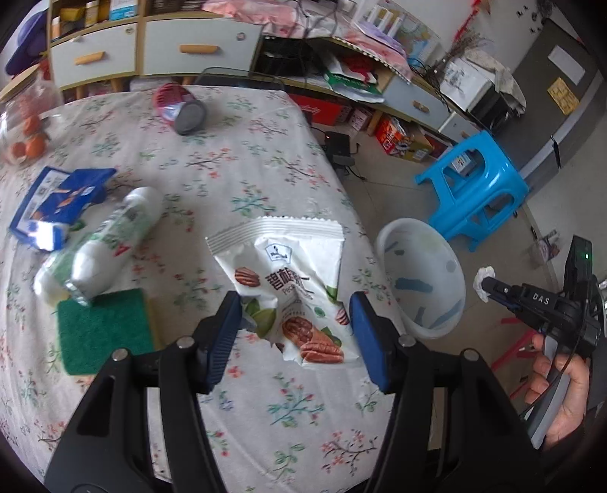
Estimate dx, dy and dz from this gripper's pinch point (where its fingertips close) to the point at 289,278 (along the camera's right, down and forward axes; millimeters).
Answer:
(-3, -12, 2)

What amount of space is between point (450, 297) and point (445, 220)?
0.648m

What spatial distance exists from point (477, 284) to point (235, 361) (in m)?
0.282

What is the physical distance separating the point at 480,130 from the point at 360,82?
93.0cm

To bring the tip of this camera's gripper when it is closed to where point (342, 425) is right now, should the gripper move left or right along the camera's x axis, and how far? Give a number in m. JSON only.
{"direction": "right", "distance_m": 0.042}

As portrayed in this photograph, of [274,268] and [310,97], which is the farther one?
[310,97]

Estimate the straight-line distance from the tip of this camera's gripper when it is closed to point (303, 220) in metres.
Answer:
0.046

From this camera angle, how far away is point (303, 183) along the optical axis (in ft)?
0.906

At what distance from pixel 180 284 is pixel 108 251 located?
0.227ft

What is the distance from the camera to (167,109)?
0.222m

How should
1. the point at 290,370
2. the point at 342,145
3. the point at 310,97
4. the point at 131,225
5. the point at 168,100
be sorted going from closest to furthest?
the point at 131,225
the point at 290,370
the point at 168,100
the point at 342,145
the point at 310,97

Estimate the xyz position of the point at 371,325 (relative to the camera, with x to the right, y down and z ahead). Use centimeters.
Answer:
(3.1, 3.5, 8.5)

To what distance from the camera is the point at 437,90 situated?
830 mm

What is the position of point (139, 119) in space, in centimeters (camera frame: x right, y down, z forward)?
(-22.1, -17.0, 24.6)

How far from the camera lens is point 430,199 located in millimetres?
992

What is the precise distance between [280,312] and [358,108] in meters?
1.131

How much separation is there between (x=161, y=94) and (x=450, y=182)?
136.5 cm

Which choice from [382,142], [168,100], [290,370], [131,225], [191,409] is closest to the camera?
[191,409]

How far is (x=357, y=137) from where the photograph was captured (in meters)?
1.018

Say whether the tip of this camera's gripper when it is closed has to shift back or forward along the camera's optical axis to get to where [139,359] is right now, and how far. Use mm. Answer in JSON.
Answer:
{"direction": "back", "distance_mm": 66}

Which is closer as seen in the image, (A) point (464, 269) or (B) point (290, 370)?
(B) point (290, 370)

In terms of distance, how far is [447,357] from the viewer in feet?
0.213

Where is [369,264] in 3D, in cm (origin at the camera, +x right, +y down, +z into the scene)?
(8.3, 2.8, 25.0)

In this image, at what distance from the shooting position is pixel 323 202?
272mm

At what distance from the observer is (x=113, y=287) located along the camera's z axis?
151 millimetres

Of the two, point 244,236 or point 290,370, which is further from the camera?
point 290,370

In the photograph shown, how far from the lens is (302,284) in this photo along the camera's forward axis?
0.131 m
